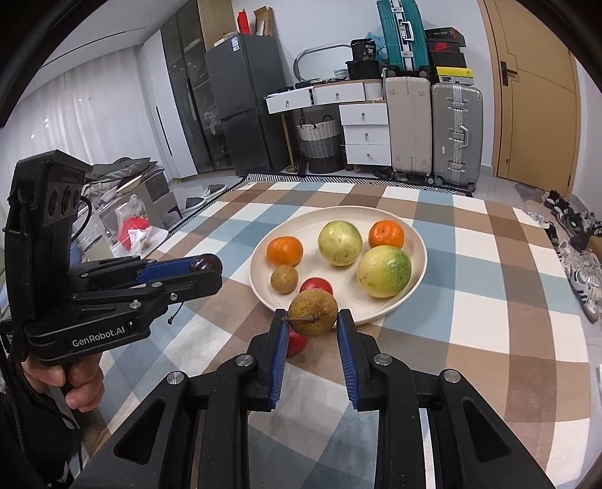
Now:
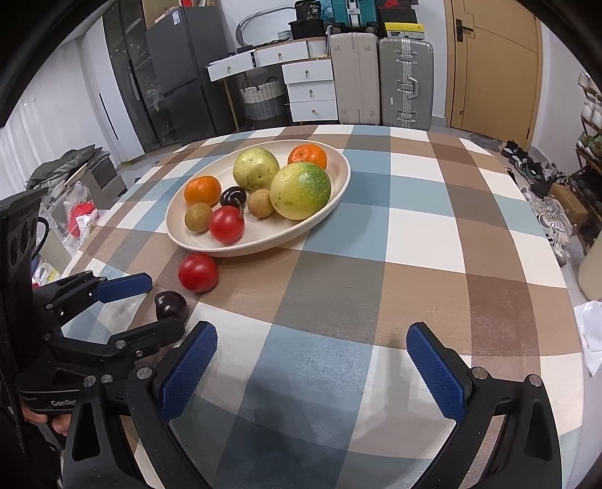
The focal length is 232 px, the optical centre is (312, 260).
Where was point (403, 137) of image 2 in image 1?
[464, 208]
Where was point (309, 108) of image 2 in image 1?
[363, 151]
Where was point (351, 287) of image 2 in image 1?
[421, 363]
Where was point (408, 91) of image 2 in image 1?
[459, 141]
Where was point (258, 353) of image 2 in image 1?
[342, 413]
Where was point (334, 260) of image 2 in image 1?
[408, 338]
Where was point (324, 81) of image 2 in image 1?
[380, 125]
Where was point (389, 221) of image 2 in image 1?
[454, 304]
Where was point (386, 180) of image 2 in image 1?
[452, 260]
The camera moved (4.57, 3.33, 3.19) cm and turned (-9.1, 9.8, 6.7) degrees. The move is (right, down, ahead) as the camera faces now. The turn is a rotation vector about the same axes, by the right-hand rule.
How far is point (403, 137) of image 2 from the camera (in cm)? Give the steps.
Same point in image 1: (464, 208)
Lens distortion: too large to triangulate
Estimated depth ≈ 34.7 cm
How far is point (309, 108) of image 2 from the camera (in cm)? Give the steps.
Same point in image 1: (363, 151)
Lens distortion: too large to triangulate
Estimated depth ≈ 159.3 cm
